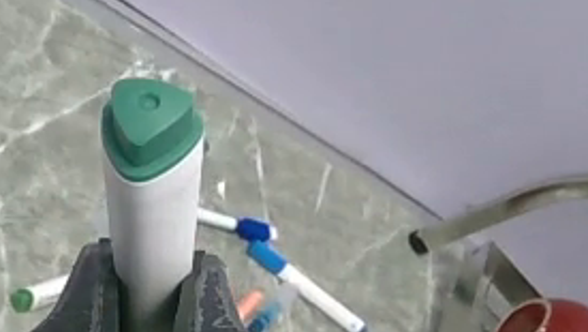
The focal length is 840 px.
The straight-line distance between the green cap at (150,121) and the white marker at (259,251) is 52 cm.
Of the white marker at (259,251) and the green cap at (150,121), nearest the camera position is the green cap.
